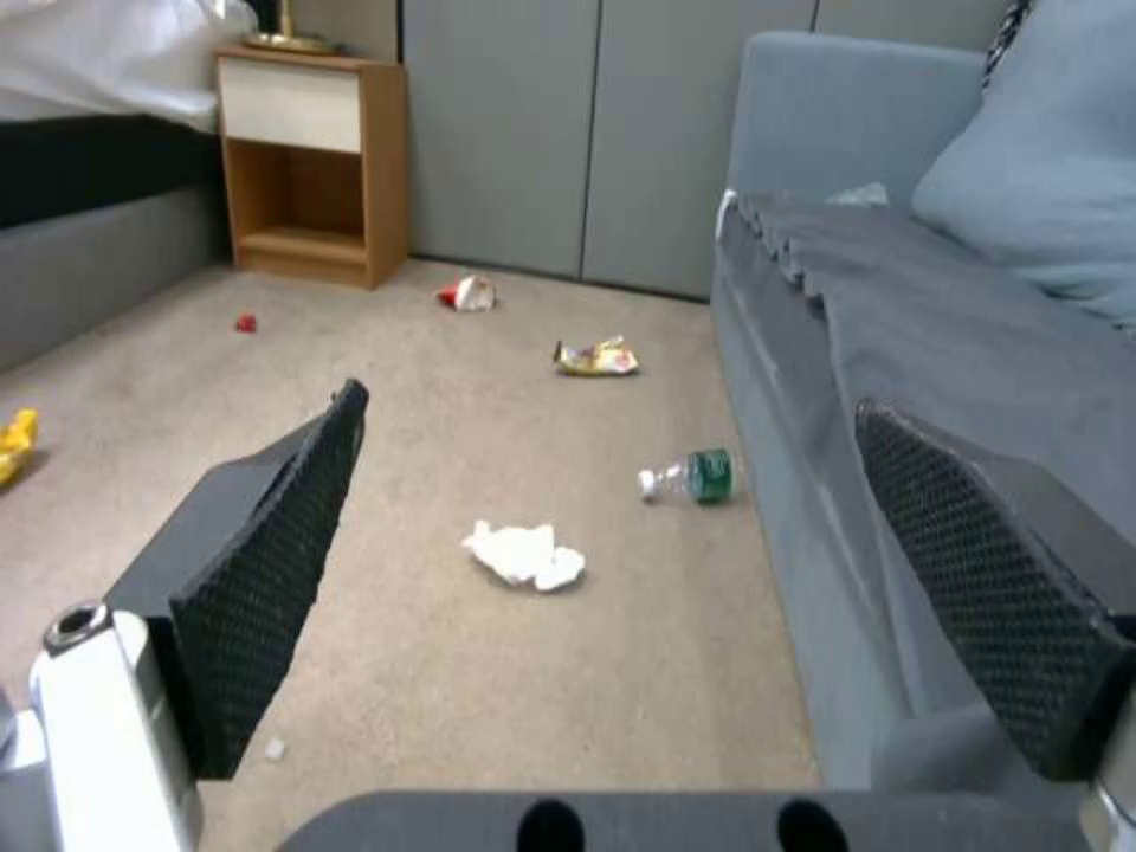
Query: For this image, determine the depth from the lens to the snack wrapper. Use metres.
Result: ~1.266m
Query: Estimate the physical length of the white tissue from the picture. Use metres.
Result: ~0.148m
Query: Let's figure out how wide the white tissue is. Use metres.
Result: ~0.076m
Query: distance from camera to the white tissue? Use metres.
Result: ~0.747m
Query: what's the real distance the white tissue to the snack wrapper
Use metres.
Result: ~0.583m
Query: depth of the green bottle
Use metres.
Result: ~0.891m
